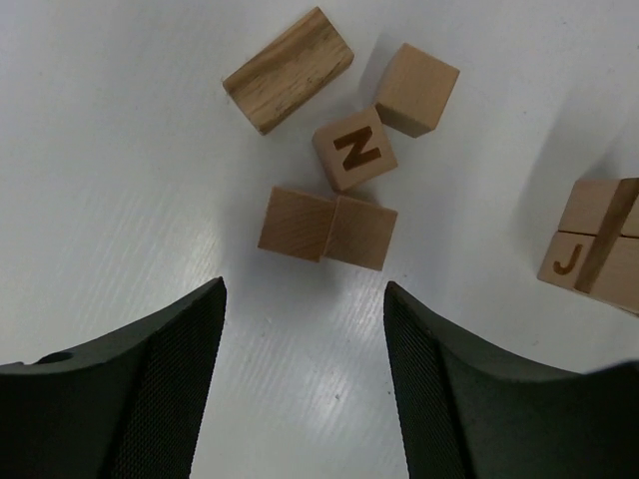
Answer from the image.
Which is nearer to bumping into the bottom border of the picture: the tower or the plain cube at (x=417, y=88)?
a: the tower b: the plain cube
-> a
If you removed whichever of the tower or the long block at (x=288, y=70) is further right in the image, which would remain?
a: the long block b: the tower
-> a
If pixel rows were numbered from the bottom of the photo upward, which of the plain cube at (x=417, y=88) or the tower would sit on a lower-numbered row?
a: the plain cube b: the tower
-> b
Imagine wiping the image blank with a sideways stroke beginning at the left border. Does the plain cube at (x=417, y=88) vanish ahead of the centre point?
a: yes b: no
-> b
After an up-down flip of the picture, where would the long block at (x=288, y=70) sit relative to the plain cube at (x=417, y=88): left or right?
a: right b: left
-> b
